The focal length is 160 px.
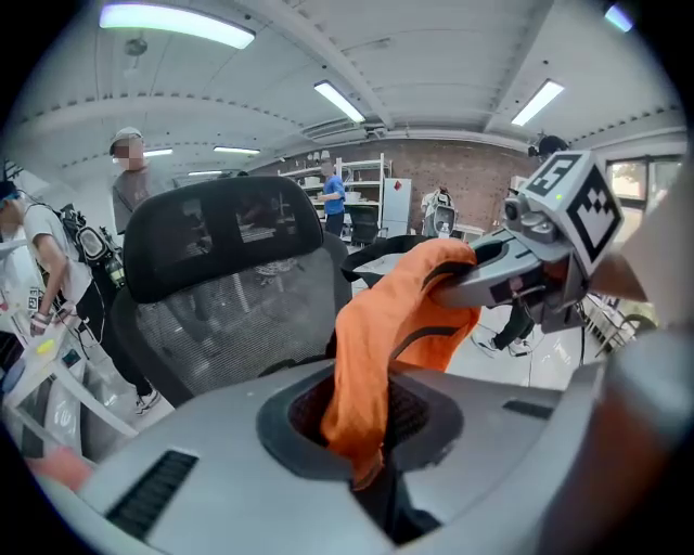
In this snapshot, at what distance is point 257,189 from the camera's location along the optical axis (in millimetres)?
256

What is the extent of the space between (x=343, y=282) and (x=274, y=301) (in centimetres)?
17.5

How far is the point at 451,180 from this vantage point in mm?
2832

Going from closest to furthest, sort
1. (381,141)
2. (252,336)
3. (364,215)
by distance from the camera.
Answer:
(252,336), (364,215), (381,141)

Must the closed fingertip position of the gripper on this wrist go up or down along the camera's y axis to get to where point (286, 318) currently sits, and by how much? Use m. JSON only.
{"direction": "down", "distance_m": 0.043}

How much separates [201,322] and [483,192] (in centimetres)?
424.8

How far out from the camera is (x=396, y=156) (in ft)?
10.266

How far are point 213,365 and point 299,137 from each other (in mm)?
4935

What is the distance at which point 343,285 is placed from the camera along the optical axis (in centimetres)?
42.2

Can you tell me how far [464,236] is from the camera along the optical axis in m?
2.785

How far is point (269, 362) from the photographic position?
12.53 inches

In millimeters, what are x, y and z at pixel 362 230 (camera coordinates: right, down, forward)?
(215, -730, 2566)

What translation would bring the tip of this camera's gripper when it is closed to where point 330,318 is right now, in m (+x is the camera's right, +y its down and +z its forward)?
(-0.057, 0.055, 0.296)

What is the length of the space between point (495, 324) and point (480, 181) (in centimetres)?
298.4

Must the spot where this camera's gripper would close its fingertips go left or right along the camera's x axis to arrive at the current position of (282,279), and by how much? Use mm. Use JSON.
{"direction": "left", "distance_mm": 154}

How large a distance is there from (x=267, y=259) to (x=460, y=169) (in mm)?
4030

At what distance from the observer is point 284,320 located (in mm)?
347

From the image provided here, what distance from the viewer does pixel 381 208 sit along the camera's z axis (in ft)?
10.651

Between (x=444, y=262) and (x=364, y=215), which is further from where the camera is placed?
(x=364, y=215)

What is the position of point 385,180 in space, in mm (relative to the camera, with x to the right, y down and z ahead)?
(724, -1913, 2971)

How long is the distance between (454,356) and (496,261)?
141.2 centimetres

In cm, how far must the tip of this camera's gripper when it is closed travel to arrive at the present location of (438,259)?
10.4

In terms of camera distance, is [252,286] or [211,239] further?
[252,286]

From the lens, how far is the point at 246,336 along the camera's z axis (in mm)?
292

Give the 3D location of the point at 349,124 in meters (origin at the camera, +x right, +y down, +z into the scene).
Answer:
(0.007, -3.155, 2.675)

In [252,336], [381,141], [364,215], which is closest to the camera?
[252,336]

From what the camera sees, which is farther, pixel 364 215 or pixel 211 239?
pixel 364 215
